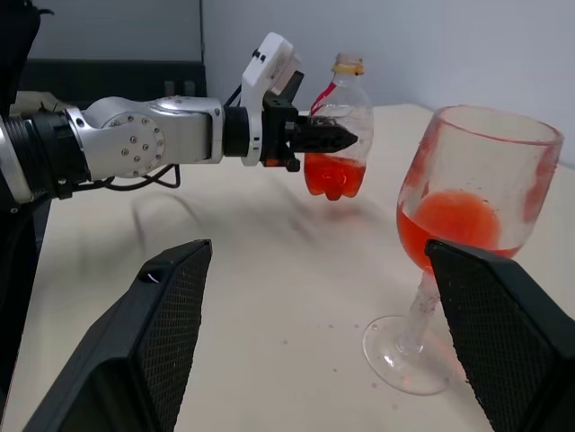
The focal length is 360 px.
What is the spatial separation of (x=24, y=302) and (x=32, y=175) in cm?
10.2

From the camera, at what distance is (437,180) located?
0.18 metres

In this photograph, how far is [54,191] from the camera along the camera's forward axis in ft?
0.89

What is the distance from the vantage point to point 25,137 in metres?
0.25

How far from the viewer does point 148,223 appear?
0.37 metres

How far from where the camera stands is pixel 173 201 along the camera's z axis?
0.41 meters

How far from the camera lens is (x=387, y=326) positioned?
277 millimetres

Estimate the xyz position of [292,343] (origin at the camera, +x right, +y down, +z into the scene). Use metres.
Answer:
(0.005, 0.093, 0.260)

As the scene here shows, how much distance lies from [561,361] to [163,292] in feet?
0.23

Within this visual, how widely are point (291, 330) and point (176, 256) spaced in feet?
0.67

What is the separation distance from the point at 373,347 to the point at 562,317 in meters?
0.21

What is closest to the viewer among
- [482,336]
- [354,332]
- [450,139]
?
[482,336]

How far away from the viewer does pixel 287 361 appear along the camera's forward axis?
0.810ft

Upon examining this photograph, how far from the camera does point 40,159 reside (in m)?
0.26

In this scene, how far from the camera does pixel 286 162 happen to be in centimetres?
36.5

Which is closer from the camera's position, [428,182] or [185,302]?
[185,302]

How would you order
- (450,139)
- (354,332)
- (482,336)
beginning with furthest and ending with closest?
1. (354,332)
2. (450,139)
3. (482,336)

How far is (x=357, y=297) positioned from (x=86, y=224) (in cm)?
27.9

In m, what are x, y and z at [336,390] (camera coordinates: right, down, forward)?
(0.033, 0.115, 0.232)

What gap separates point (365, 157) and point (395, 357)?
213mm

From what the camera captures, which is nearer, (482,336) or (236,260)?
(482,336)

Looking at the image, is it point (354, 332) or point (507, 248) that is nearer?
point (507, 248)

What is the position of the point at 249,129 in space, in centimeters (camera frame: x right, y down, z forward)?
(-3.4, -8.2, 33.3)
